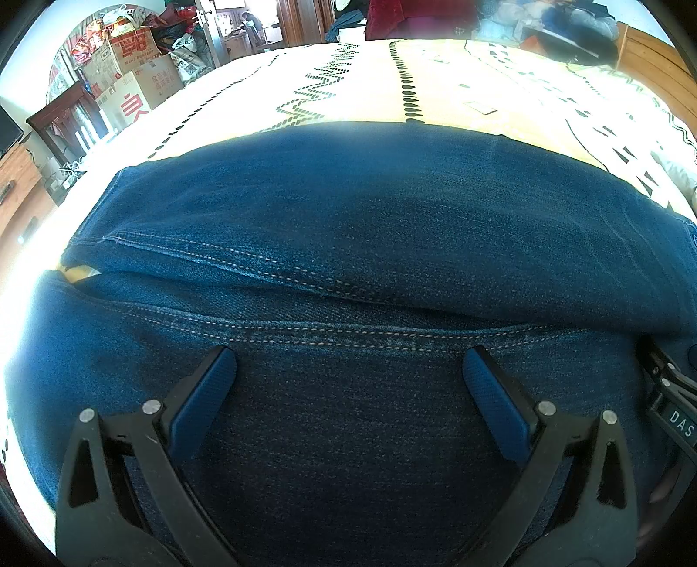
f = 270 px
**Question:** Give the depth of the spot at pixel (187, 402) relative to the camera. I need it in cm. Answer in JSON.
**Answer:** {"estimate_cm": 7.0}

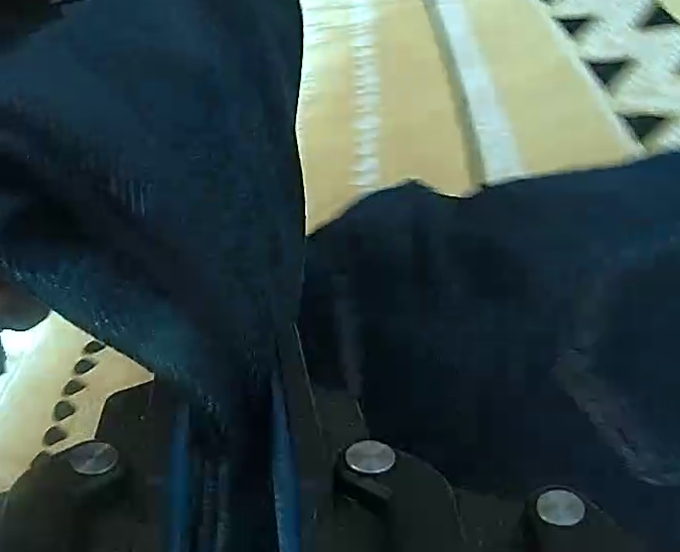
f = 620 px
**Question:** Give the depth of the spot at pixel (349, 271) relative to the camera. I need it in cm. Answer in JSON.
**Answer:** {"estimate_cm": 28.5}

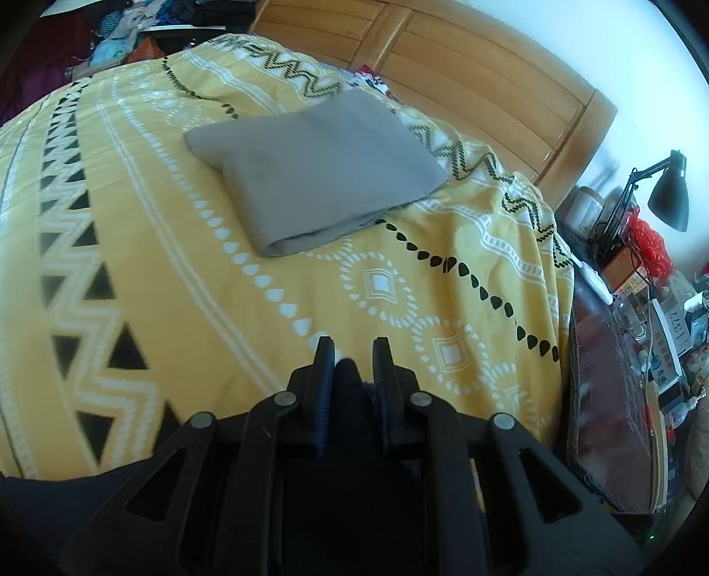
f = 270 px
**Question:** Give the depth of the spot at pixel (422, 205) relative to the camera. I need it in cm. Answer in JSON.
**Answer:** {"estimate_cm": 34.3}

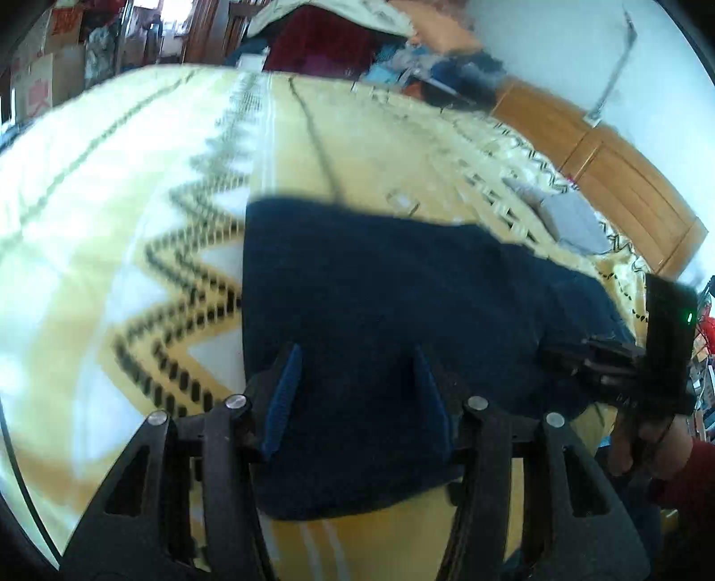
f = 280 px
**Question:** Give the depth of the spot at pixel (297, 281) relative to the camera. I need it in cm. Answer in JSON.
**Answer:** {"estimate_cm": 17.1}

